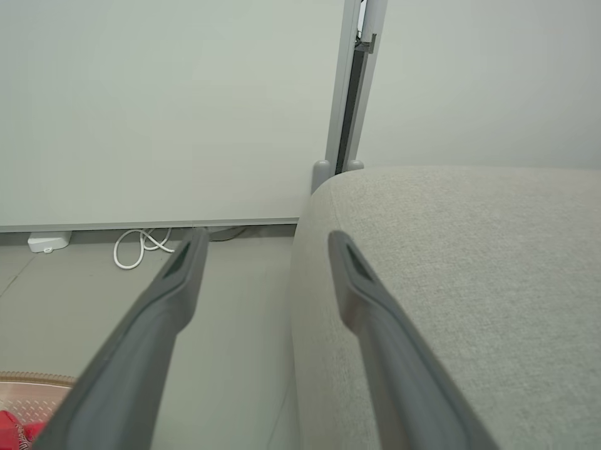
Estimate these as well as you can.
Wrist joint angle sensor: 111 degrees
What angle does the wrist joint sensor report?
111 degrees
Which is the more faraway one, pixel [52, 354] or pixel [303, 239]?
pixel [52, 354]
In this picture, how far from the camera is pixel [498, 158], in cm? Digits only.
78.2
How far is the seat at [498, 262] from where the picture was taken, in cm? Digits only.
27.0
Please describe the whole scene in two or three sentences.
Two grey gripper fingers reach into view, with a rounded, light grey fabric-covered piece of furniture on the right. Behind it are pale, smooth panels with a metal frame, and a white cable lies on the light floor near them. At the bottom left, part of a pinkish container with something red in it is visible.
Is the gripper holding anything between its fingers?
No, it's empty.
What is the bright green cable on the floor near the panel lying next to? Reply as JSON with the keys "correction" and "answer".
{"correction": "The cable is white, not bright green.", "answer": "It lies on the floor by the bottom edge of the pale panel, to the right of a small white box-like object."}
